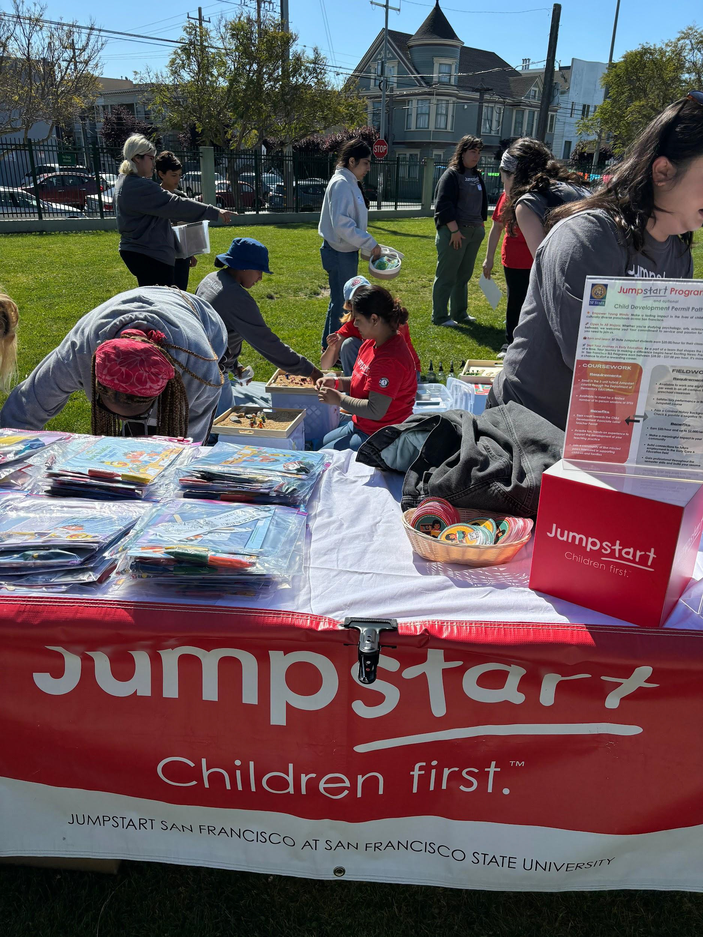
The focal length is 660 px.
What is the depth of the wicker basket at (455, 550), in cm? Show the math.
Endpoints: (402, 523), (529, 539)
Real size: about 29.0 cm
Size in the image = sqrt((529 - 402)^2 + (539 - 523)^2) = 128 px
Distance from the camera = focal length * real size / size in the image = 660 * 29.0 / 128 = 149.5 cm
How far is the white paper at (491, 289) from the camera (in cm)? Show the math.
Endpoints: (481, 275), (498, 303)
Real size: about 28.4 cm
Size in the image = sqrt((498 - 481)^2 + (303 - 275)^2) = 33 px
Distance from the camera = focal length * real size / size in the image = 660 * 28.4 / 33 = 568.0 cm
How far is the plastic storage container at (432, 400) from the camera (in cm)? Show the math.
Endpoints: (415, 399), (452, 399)
Real size: about 23.9 cm
Size in the image = 452 - 415 = 37 px
Distance from the camera = focal length * real size / size in the image = 660 * 23.9 / 37 = 426.3 cm
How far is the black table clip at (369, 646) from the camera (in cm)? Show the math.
Endpoints: (369, 618), (369, 683)
Real size: about 13.1 cm
Size in the image = 683 - 618 = 65 px
Distance from the camera = focal length * real size / size in the image = 660 * 13.1 / 65 = 133.0 cm
